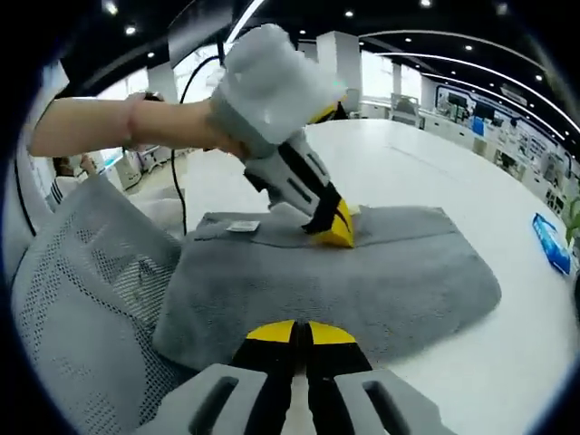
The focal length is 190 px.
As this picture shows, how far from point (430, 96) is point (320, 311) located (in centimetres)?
679.0

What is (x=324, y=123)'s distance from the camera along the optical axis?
2.705ft

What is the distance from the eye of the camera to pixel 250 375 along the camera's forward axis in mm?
52

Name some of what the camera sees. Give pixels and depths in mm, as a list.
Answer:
- folded towel (362, 281): 156 mm

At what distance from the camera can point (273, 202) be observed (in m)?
0.152

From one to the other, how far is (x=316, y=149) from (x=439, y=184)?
1.050ft

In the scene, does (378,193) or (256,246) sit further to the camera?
(378,193)

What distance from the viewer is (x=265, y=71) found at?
0.264 ft

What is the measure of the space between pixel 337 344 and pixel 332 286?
8.0 centimetres

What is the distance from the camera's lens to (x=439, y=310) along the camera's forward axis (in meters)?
0.126

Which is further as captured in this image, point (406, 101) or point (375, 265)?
point (406, 101)

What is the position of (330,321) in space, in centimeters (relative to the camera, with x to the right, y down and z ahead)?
(2.6, 7.2, 13.4)

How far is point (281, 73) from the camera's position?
0.271 ft

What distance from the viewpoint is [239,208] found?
28.3 centimetres

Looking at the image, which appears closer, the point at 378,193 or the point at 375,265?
the point at 375,265

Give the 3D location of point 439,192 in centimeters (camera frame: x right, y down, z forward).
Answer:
(28.3, -7.1, 29.5)

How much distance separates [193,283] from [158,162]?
4020 millimetres

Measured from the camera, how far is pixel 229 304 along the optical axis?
5.62 inches
